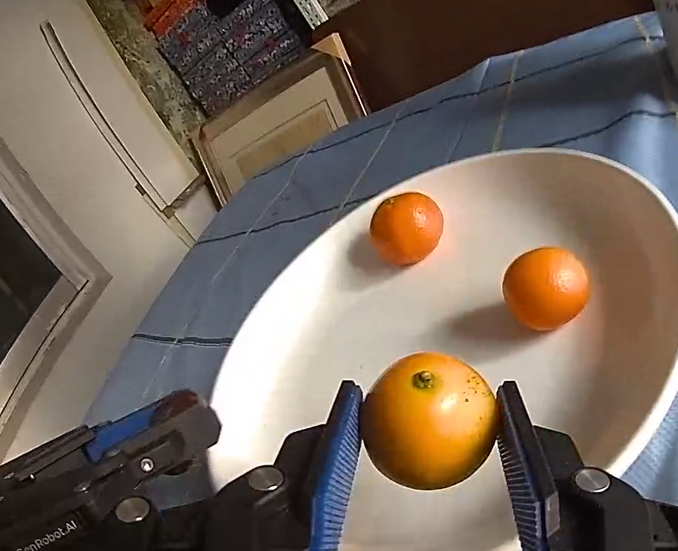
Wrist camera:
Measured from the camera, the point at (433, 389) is 4 in away.
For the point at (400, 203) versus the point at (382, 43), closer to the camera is the point at (400, 203).
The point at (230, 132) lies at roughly 55 in from the camera.
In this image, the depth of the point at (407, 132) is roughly 19 in.
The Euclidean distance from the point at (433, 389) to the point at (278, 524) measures 2 in.
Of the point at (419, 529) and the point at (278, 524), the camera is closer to the point at (278, 524).
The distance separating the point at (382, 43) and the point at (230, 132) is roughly 22 in.
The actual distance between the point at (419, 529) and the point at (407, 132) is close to 17 in.
